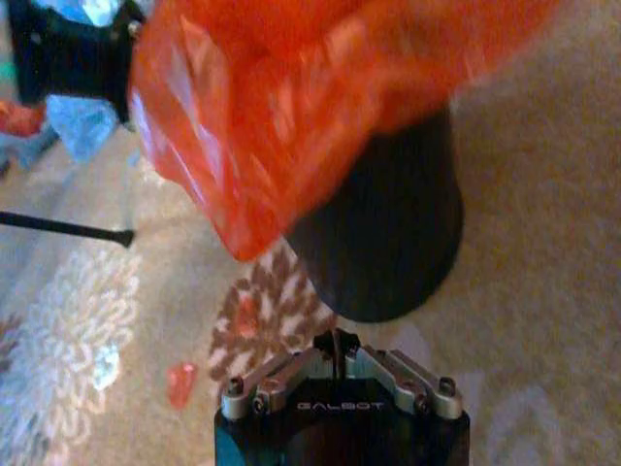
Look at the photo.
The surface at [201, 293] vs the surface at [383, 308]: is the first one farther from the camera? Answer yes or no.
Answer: Yes
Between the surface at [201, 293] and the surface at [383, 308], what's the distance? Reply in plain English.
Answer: 33.2cm
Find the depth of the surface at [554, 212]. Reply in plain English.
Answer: It's 35.5cm away.
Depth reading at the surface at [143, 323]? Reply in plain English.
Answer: I'd say 58.1cm.
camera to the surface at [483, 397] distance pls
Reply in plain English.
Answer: 31.7cm or so.
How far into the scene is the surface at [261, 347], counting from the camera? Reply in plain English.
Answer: Estimated at 45.4cm.
